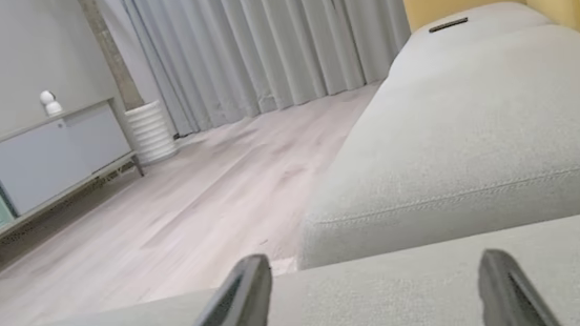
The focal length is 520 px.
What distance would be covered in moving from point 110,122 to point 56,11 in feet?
3.060

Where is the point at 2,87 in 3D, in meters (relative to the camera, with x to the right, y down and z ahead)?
(-1.505, -0.383, 3.045)

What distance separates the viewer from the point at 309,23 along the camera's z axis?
3844 mm

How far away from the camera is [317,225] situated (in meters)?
0.668

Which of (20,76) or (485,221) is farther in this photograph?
(20,76)

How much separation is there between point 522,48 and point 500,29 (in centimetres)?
51.2

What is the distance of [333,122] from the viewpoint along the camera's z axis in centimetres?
297.7

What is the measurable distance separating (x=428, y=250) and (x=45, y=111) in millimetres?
3245

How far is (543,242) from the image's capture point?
0.347m

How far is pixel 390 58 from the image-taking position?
375.0 centimetres

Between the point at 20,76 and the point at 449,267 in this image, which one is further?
the point at 20,76

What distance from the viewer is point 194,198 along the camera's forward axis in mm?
2387

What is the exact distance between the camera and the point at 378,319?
318mm

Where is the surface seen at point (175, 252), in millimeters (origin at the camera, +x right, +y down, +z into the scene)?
(-374, 302, 1772)

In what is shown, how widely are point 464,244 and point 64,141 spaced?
2.722 metres

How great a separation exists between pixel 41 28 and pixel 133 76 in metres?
0.731

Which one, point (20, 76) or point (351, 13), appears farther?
point (351, 13)

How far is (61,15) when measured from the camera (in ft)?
11.910

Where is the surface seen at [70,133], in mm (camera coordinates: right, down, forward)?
(-1101, -140, 2867)

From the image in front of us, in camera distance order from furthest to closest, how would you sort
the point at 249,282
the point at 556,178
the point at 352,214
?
the point at 352,214, the point at 556,178, the point at 249,282

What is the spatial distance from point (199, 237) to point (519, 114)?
4.535 feet

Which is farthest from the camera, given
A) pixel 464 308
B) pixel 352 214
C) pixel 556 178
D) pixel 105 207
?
pixel 105 207

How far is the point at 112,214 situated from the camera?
2.632 m
